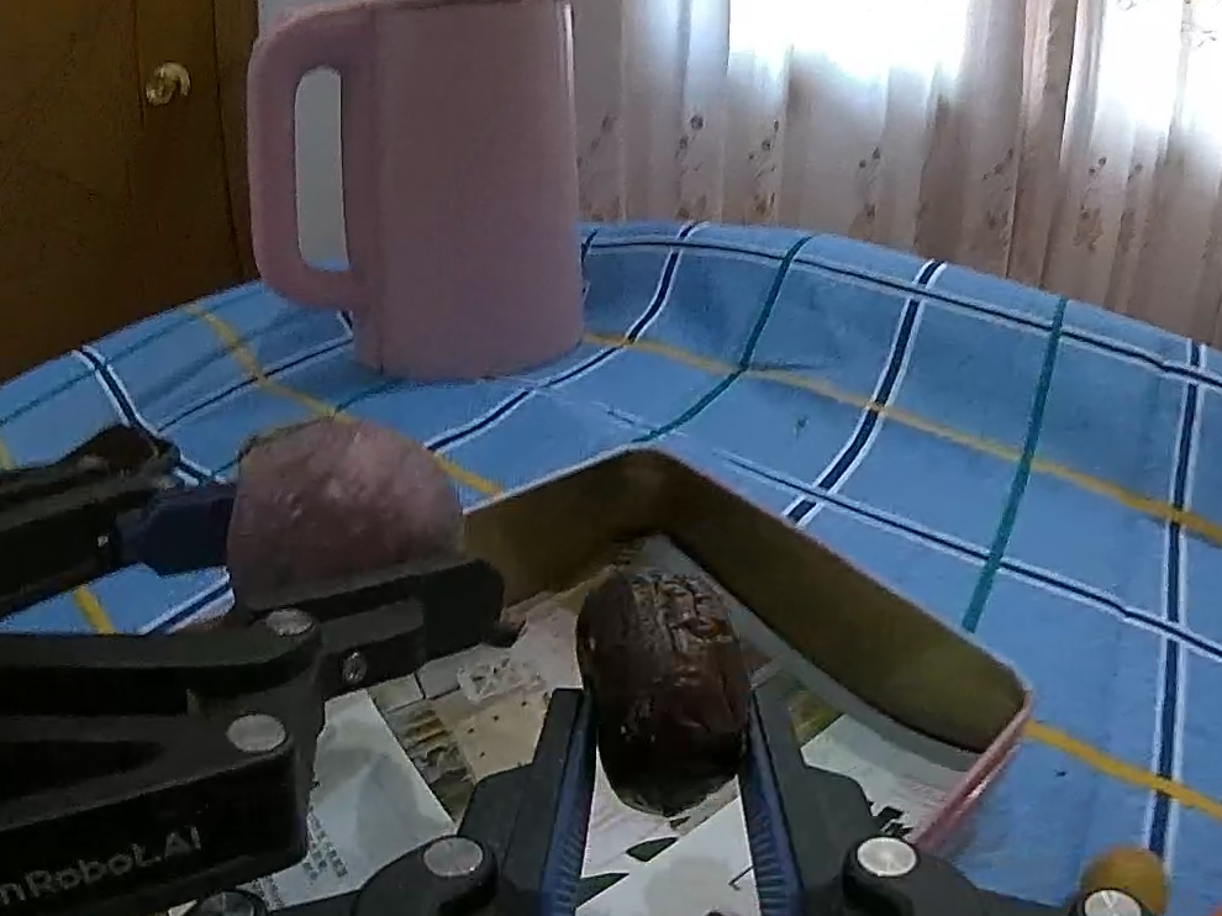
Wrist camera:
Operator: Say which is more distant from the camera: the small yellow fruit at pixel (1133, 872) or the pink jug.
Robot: I'd go with the pink jug.
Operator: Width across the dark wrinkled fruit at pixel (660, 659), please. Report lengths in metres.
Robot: Around 0.022 m, I'd say.
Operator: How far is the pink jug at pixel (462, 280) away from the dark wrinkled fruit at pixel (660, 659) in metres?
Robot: Straight line: 0.320 m.
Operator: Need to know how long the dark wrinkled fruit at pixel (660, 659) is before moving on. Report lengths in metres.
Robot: 0.036 m end to end.
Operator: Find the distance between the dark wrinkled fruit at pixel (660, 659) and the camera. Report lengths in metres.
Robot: It's about 0.104 m away.
